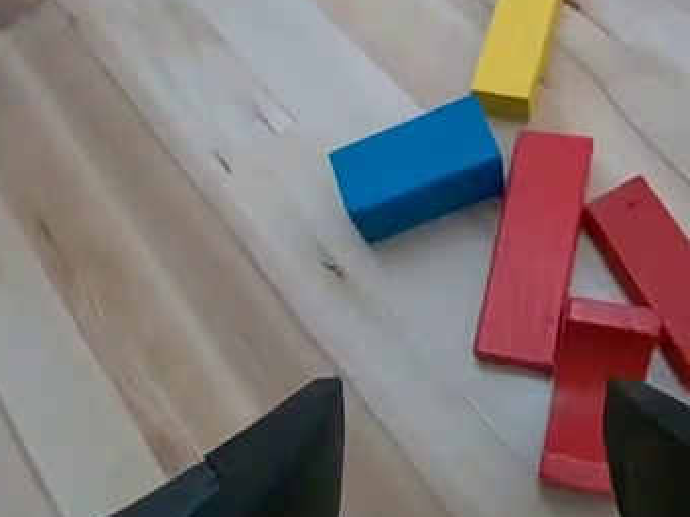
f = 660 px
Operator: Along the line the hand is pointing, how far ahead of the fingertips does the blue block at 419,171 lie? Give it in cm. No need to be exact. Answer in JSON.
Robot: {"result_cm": 15}
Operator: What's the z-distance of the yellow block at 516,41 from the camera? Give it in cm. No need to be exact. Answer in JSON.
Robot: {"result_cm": 27}
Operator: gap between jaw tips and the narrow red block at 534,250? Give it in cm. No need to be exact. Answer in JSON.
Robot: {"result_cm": 14}
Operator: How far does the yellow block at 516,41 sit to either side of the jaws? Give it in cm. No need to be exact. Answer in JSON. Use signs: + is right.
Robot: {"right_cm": 3}
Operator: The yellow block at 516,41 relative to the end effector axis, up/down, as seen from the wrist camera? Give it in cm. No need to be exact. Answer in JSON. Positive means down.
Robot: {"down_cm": -6}
